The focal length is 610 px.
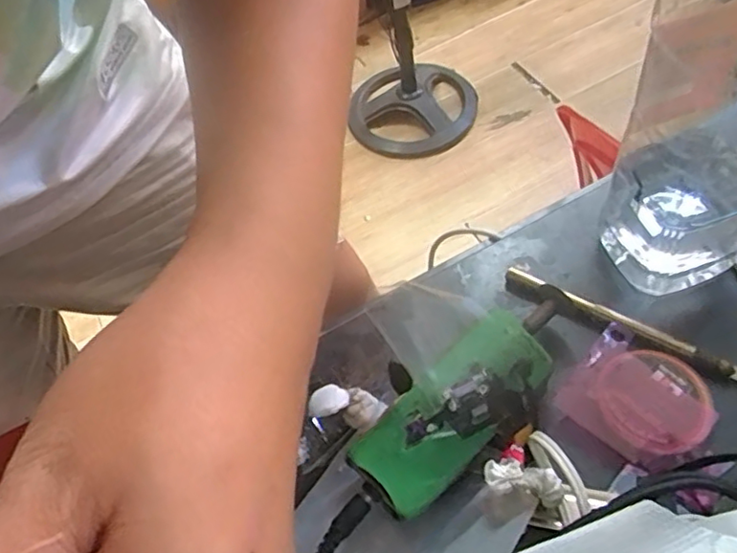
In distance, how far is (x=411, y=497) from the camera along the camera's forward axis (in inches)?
10.09

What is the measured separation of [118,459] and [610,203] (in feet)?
0.905

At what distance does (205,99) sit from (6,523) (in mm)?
193

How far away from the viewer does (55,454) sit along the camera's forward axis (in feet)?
0.460

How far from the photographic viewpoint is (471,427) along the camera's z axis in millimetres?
246

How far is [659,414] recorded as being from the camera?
27.2 cm

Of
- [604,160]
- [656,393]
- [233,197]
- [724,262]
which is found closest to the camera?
[233,197]

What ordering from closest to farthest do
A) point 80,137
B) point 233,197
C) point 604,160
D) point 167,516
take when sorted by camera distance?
point 167,516, point 233,197, point 80,137, point 604,160

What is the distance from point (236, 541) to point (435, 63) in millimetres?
1572

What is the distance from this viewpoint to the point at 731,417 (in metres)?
0.281

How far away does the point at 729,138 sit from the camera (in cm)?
29.3

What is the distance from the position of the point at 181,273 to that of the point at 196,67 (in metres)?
0.159

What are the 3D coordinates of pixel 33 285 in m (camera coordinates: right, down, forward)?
(-0.248, 0.007, 0.451)

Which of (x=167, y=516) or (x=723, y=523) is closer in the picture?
(x=167, y=516)

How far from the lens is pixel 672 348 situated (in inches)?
11.41

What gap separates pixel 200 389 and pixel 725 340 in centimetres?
25.7

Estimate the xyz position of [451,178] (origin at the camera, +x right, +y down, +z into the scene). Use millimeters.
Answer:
(191, -227, 1407)

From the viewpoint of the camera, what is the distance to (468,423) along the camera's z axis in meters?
0.246

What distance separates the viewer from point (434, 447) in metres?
0.259

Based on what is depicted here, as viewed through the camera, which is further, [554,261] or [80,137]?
[80,137]

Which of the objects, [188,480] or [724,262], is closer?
[188,480]

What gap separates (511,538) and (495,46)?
1588mm

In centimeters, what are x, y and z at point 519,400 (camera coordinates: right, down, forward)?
(6.4, 5.2, 25.7)
